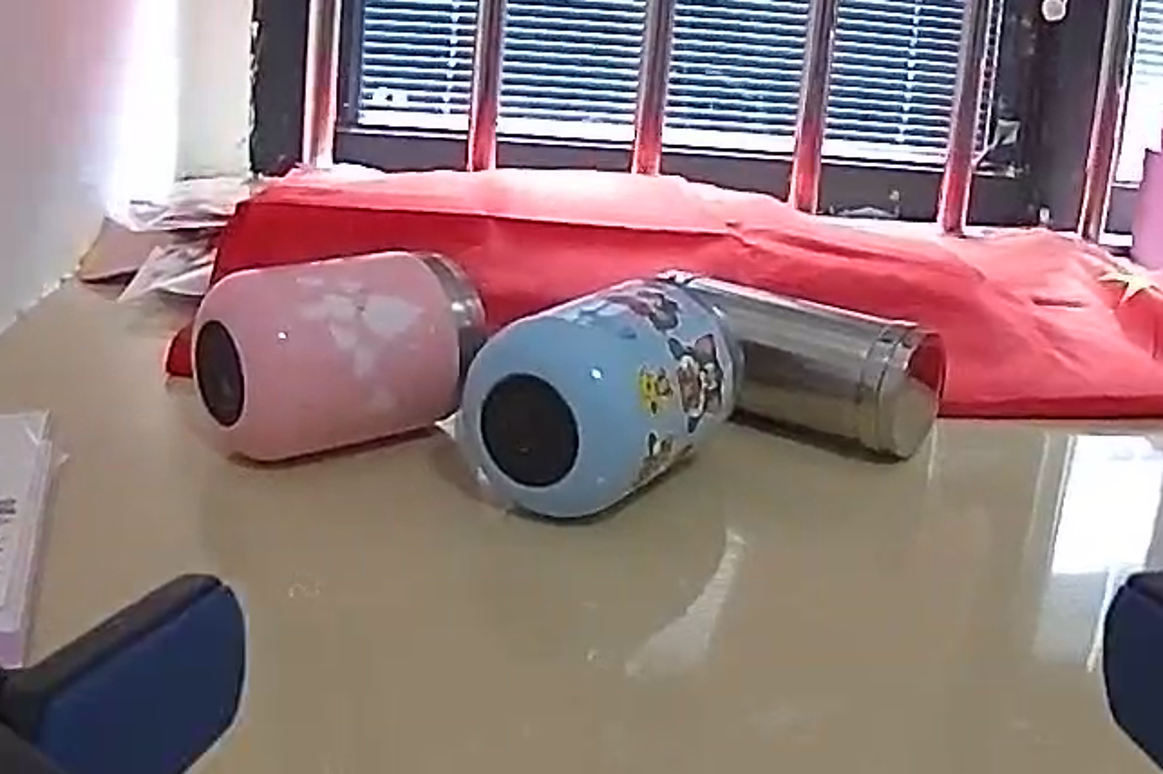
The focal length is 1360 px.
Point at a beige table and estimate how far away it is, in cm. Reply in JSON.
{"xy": [684, 673], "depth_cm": 43.0}
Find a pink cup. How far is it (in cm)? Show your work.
Position in the image: (321, 360)
Endpoints: (322, 261), (354, 449)
Apparent size = √((354 − 322)² + (449 − 261)²) = 191 px
Actual size ≈ 8.1 cm
Distance from the camera = focal length × actual size / apparent size = 1360 × 8.1 / 191 = 57.7 cm
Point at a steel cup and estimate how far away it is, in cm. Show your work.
Position in the image: (831, 384)
Endpoints: (787, 431), (815, 304)
Apparent size = √((815 − 787)² + (431 − 304)²) = 130 px
Actual size ≈ 6.2 cm
Distance from the camera = focal length × actual size / apparent size = 1360 × 6.2 / 130 = 64.9 cm
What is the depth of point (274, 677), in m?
0.400
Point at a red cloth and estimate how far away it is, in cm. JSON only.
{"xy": [836, 257], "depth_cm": 87.1}
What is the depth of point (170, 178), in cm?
106.7
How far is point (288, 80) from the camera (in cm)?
109.6
